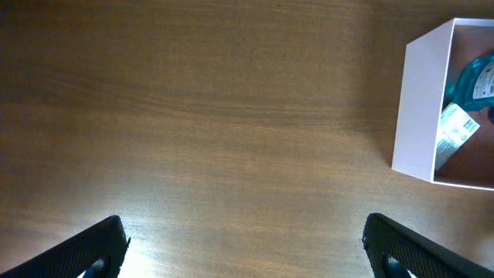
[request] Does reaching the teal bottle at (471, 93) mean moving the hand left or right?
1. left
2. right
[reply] 2
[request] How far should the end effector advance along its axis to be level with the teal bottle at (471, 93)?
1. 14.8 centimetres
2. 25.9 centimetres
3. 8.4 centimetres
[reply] 2
